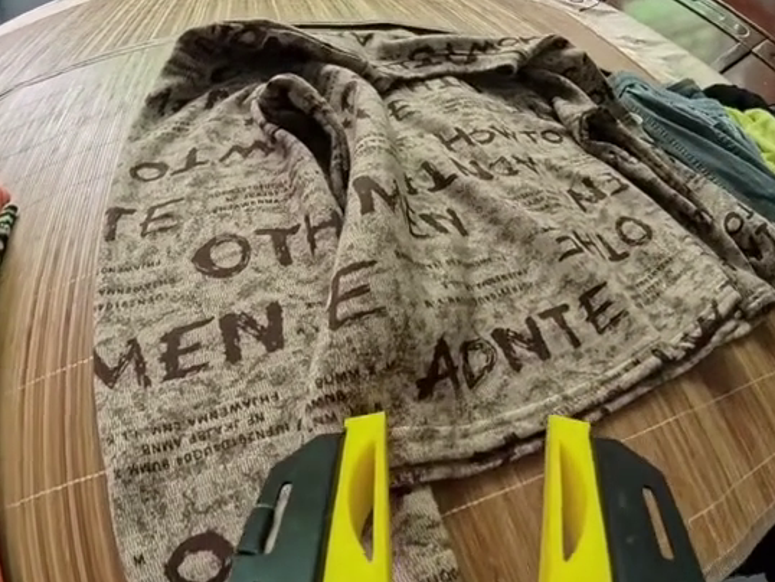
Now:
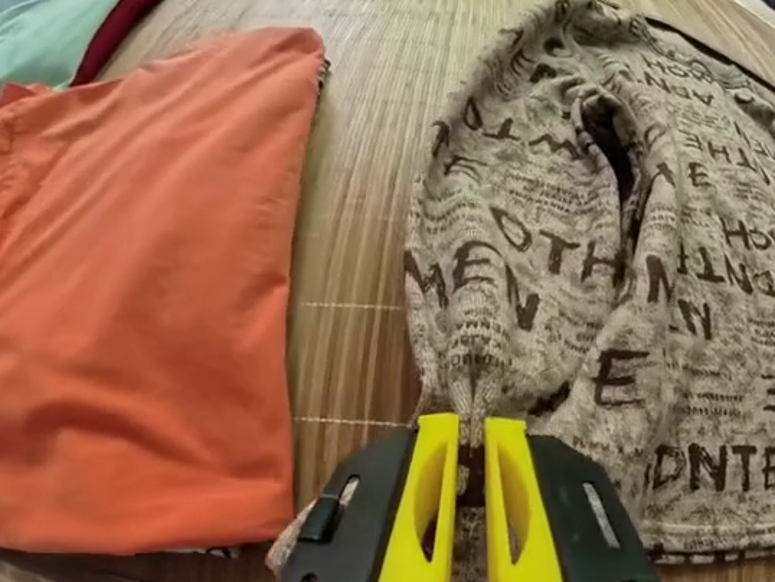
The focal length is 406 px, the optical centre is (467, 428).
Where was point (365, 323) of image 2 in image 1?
[59, 518]
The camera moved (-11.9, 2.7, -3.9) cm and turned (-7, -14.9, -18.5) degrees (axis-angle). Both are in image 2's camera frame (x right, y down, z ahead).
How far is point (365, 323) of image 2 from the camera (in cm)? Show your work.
Match in image 1: (59, 518)
Lens distortion: too large to triangulate
Depth by eye ≈ 25.0 cm
